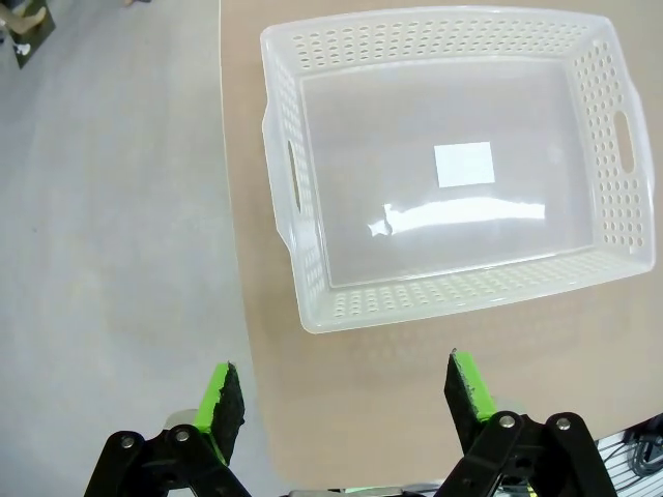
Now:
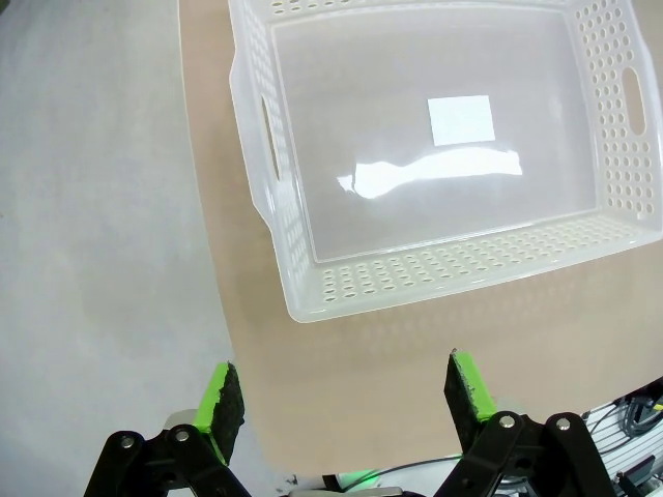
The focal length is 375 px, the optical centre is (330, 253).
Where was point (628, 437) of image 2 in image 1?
[638, 476]
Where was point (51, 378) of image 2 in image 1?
[71, 392]
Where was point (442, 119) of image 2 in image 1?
[447, 163]
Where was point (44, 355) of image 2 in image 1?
[66, 370]
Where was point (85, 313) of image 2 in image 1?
[111, 333]
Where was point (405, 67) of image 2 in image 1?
[415, 117]
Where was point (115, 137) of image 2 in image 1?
[153, 167]
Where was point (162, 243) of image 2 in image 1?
[192, 273]
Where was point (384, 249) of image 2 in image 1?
[393, 278]
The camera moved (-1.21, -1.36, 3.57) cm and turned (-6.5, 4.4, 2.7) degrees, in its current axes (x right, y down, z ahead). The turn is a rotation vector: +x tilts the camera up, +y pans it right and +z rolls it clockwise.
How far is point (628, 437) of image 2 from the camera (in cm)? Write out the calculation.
Match in image 1: (638, 476)
Lens distortion: too large to triangulate
Depth ≈ 51.5 cm
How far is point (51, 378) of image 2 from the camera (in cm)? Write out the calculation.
Match in image 1: (71, 392)
Lens distortion: too large to triangulate
Depth ≈ 119.1 cm
